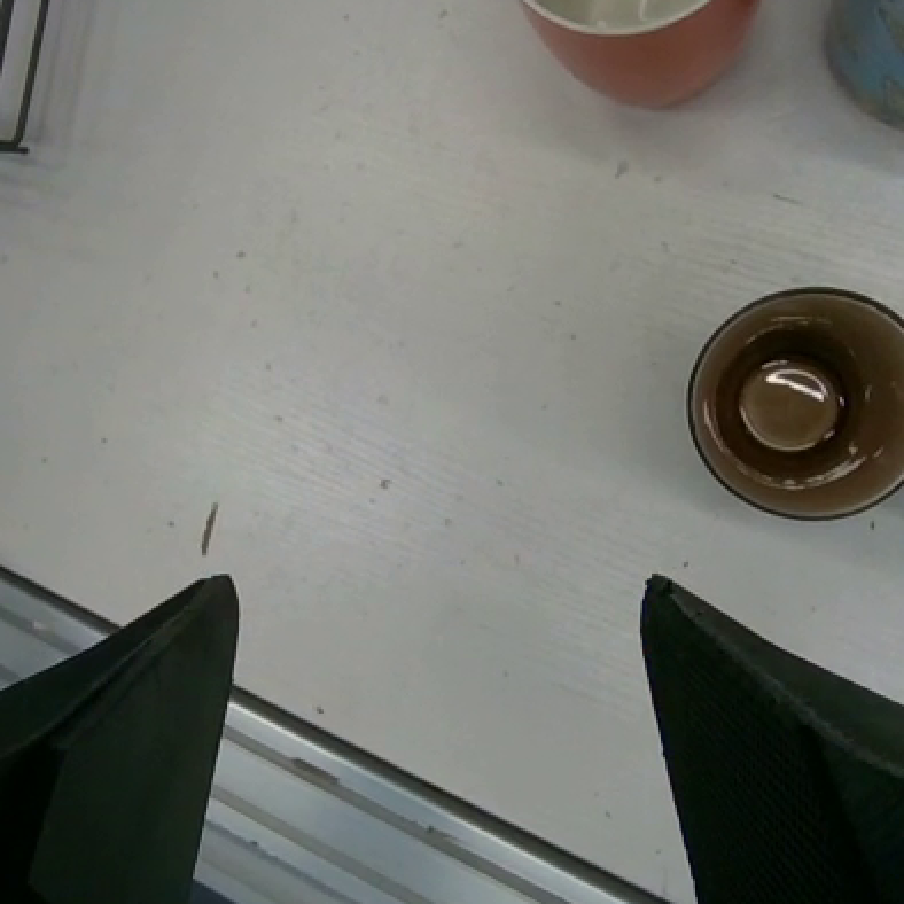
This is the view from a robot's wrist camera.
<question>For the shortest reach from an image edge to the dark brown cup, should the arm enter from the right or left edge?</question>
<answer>right</answer>
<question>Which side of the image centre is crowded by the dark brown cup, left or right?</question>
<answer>right</answer>
